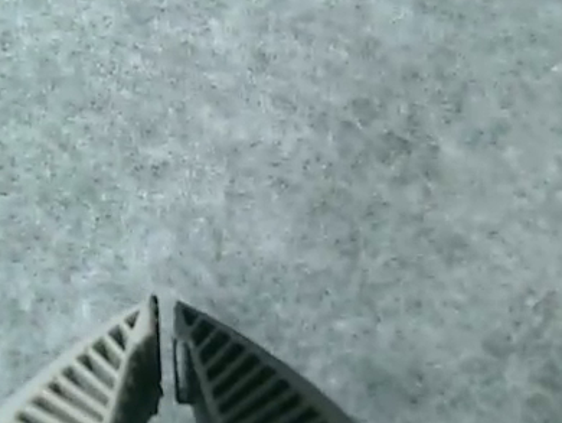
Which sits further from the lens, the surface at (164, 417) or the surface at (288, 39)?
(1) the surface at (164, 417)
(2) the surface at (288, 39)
(2) the surface at (288, 39)

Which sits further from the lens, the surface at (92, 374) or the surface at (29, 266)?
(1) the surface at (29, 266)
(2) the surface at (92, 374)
(1) the surface at (29, 266)

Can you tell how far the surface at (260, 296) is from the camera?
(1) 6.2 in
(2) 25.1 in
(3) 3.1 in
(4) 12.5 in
(1) 6.2 in

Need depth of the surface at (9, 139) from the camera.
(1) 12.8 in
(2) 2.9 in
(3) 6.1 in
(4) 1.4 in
(3) 6.1 in

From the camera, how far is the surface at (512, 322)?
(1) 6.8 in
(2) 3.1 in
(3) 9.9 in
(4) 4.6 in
(1) 6.8 in

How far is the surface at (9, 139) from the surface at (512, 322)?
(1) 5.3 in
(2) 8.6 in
(1) 5.3 in

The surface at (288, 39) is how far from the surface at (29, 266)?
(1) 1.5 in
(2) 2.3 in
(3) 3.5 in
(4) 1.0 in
(3) 3.5 in

